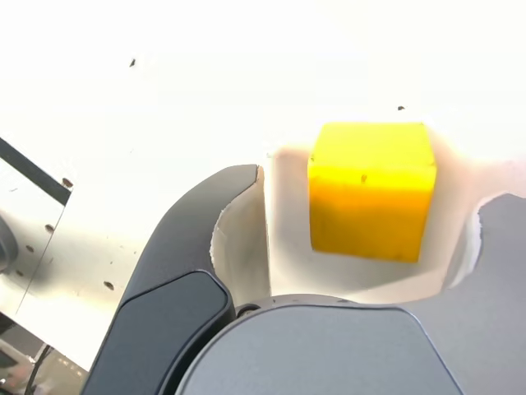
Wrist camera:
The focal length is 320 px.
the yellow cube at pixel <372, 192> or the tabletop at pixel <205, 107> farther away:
tabletop
